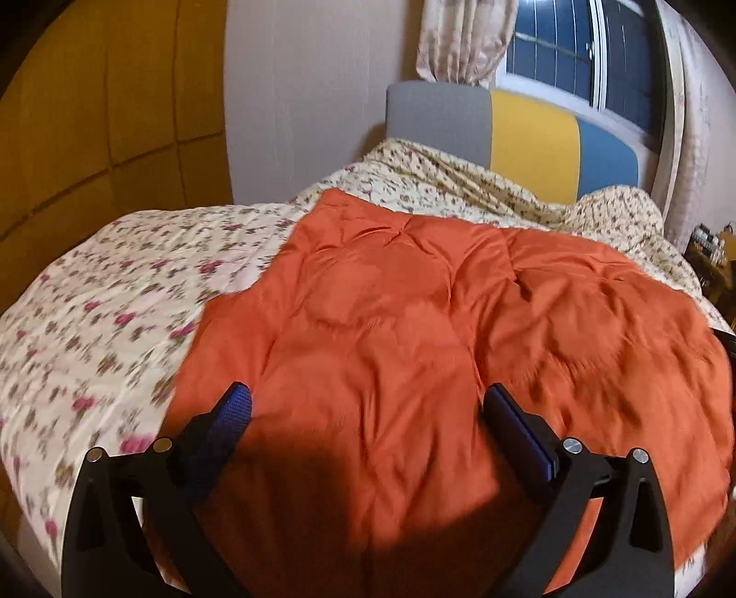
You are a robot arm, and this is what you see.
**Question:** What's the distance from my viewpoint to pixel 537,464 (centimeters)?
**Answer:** 6.1 centimetres

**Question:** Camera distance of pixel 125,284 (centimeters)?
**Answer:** 26.6 centimetres

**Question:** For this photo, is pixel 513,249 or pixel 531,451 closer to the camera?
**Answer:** Pixel 531,451

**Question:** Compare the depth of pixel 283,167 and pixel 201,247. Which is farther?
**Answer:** Pixel 283,167

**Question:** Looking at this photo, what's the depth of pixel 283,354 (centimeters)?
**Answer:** 12.3 centimetres

